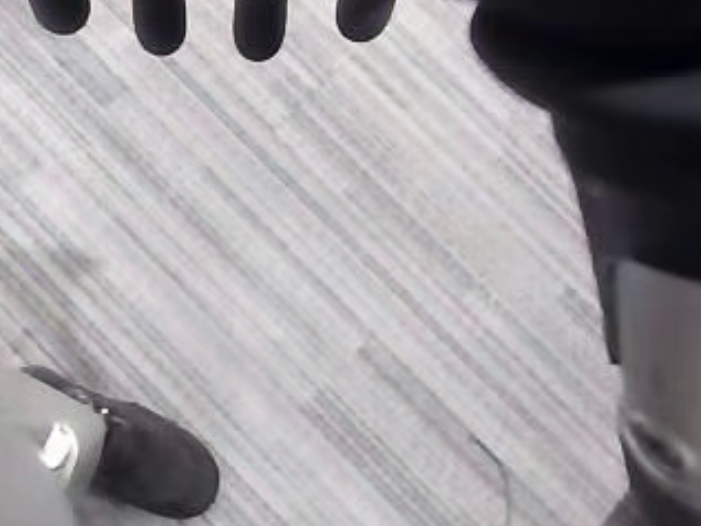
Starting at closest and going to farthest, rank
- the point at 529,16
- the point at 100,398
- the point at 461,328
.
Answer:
the point at 529,16 < the point at 100,398 < the point at 461,328

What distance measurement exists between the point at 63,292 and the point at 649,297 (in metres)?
0.50

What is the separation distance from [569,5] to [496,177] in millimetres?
607

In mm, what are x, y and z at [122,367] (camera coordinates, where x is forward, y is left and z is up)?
(517, 178, -83)

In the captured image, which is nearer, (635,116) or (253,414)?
(635,116)

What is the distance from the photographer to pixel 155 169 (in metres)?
0.55

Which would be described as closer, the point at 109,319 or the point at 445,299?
the point at 109,319

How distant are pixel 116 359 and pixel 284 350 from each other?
5.36 inches

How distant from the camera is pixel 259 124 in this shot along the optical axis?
58.8 centimetres

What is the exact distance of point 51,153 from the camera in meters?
0.52

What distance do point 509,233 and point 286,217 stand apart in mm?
209

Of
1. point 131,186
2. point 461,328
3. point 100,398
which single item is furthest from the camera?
point 461,328

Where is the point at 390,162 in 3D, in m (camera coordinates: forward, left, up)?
(0.623, -0.036, 0.093)

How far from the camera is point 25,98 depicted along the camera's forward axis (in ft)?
1.71

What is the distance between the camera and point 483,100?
66.7 cm

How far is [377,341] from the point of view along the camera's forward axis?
1.932 feet

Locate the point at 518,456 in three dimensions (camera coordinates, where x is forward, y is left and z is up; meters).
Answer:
(0.611, -0.136, -0.158)

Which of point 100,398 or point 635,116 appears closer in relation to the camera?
point 635,116

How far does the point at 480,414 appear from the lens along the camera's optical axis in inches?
23.93

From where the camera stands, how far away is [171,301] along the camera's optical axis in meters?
0.54

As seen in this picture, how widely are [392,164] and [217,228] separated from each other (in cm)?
17.3

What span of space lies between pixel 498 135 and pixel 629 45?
62.2cm

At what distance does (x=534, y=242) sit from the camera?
656 millimetres
